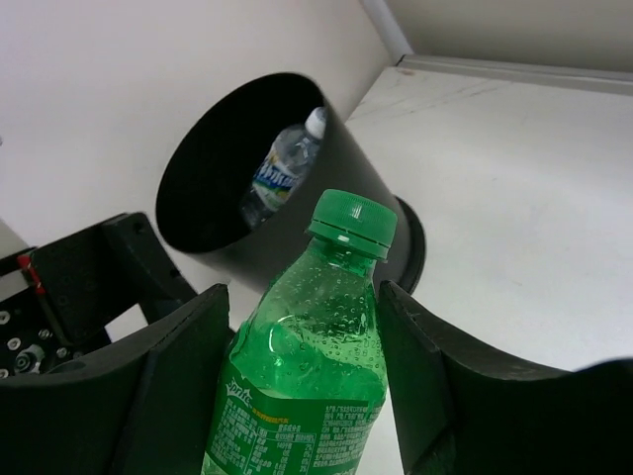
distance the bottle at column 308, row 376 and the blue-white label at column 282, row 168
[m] 0.337 m
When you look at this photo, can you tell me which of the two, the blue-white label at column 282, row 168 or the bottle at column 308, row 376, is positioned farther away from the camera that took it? The blue-white label
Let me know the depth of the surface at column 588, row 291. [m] 0.399 m
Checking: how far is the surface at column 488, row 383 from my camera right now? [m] 0.052 m
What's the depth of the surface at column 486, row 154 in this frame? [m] 0.532 m
